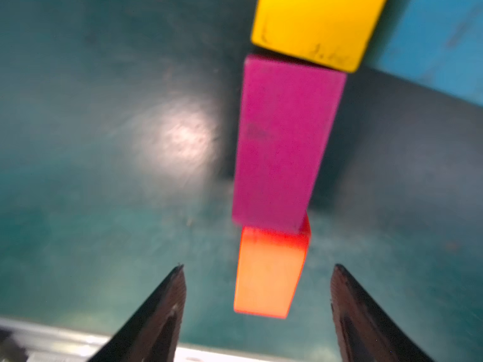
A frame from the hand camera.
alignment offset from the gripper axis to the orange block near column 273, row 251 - right: 0.9 cm, then up: 1.0 cm
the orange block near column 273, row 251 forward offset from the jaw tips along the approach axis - 0.9 cm
